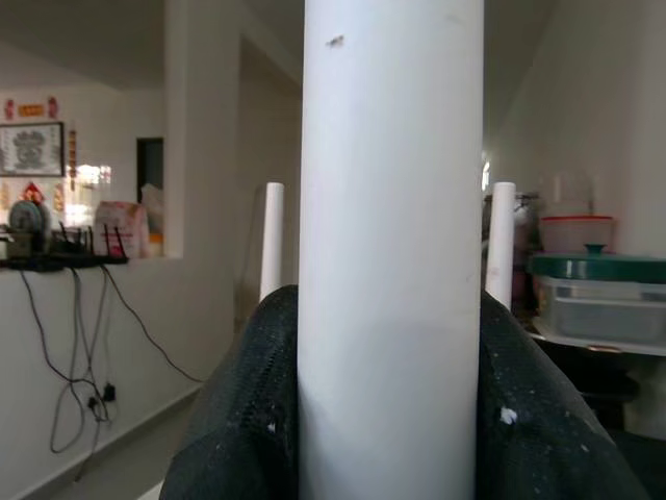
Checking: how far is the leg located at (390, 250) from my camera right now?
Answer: 2.4 in
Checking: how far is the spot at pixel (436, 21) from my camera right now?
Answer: 2.4 in
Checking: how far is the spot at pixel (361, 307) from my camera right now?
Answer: 2.5 in
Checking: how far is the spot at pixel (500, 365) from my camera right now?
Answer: 2.6 in
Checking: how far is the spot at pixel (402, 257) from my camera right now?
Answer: 2.4 in
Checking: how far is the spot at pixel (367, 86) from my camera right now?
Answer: 2.4 in
